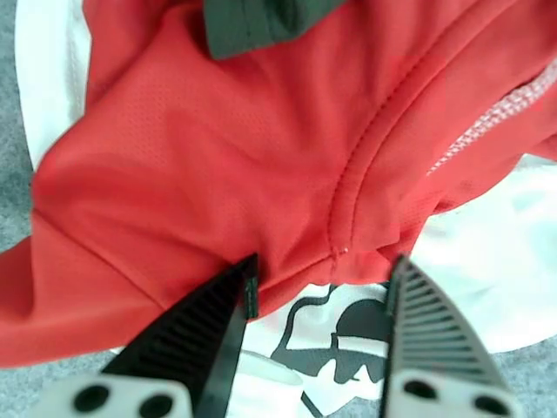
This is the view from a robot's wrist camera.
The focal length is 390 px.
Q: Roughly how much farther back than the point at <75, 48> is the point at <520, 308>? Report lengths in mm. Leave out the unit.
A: 27
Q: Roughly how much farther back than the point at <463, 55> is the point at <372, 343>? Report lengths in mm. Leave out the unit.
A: 48
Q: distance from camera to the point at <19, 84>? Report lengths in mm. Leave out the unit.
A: 139
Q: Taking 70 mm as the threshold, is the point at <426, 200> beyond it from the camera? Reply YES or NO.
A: YES
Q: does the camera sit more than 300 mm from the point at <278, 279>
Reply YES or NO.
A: NO
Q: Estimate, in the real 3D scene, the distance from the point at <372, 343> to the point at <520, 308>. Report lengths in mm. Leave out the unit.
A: 62
